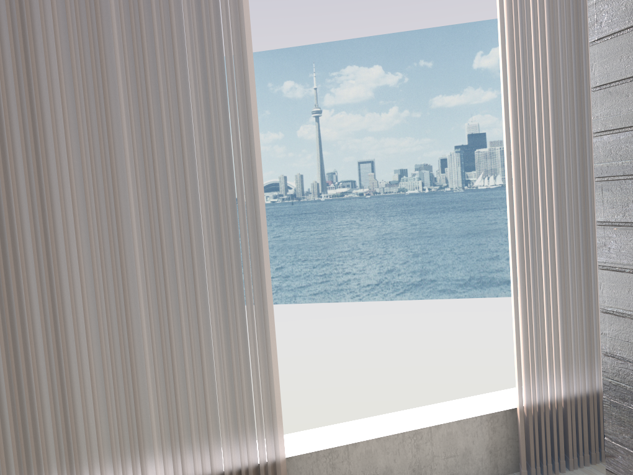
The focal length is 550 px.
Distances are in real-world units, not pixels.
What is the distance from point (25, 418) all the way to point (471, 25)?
31.1 metres

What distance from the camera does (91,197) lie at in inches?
63.2

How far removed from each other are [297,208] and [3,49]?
30.4m

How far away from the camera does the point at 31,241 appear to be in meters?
1.58

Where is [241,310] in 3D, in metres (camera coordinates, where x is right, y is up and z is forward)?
(-0.24, -0.23, 1.77)

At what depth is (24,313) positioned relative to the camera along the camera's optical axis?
1.57 meters

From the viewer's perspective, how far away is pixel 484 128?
29.3m

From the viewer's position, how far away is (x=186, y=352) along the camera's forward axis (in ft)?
5.57

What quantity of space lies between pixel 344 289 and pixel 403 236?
180 inches

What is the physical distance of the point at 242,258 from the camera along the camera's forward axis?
1.74 metres

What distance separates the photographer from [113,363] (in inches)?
64.4

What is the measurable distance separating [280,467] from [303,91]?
30.8 metres

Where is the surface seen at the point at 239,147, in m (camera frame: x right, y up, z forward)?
(-0.25, 0.29, 1.75)

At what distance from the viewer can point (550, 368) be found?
2120 mm

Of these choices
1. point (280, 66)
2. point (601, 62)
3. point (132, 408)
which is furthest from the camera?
point (280, 66)

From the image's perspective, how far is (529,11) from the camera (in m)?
2.02

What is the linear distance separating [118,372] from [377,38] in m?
30.9

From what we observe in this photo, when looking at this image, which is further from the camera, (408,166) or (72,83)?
(408,166)

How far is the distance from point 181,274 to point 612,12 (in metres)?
1.42

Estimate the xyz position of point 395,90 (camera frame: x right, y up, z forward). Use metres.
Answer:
(4.33, 8.05, 30.13)

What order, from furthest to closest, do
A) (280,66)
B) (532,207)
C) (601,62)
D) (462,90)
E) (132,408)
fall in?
(280,66) → (462,90) → (532,207) → (132,408) → (601,62)

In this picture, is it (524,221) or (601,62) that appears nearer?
(601,62)

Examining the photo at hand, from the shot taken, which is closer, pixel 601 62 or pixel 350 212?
pixel 601 62
